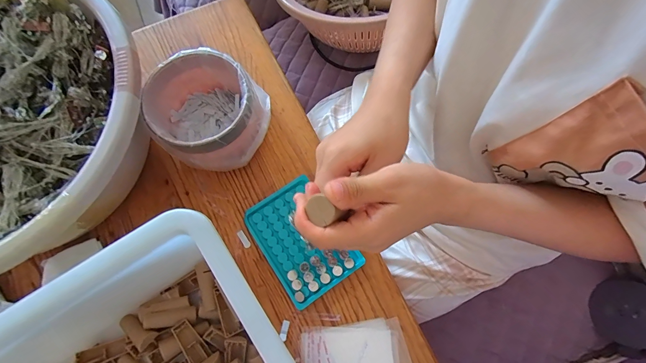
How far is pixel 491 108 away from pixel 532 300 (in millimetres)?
345

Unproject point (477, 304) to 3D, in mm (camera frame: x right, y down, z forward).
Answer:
(220, 174, 438)

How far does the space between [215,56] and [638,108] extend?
36.4cm

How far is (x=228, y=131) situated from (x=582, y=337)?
54.9 cm

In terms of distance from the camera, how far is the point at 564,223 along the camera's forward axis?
255 mm

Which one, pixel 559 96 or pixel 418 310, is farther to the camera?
pixel 418 310

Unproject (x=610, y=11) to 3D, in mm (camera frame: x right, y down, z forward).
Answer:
(156, -92, 167)

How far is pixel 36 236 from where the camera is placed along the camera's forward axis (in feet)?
0.820

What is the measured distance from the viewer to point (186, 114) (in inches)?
16.05

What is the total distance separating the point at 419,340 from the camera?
34.7 cm

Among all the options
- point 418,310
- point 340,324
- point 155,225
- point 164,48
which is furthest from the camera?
point 164,48

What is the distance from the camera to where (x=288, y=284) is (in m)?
0.352

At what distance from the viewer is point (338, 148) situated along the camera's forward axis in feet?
0.770

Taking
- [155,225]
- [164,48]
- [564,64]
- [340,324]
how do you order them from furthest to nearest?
[164,48]
[340,324]
[155,225]
[564,64]

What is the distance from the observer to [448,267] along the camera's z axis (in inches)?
14.70

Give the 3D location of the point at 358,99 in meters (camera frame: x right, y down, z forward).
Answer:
(0.051, -0.117, 0.443)

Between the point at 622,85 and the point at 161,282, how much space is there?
414mm

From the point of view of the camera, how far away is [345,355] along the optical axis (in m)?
0.337

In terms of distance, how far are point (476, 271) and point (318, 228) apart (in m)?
0.267

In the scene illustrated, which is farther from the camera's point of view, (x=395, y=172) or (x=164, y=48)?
(x=164, y=48)

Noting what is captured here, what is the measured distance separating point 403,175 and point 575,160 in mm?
117

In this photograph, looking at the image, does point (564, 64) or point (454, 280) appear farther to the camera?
point (454, 280)

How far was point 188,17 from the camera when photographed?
0.461m
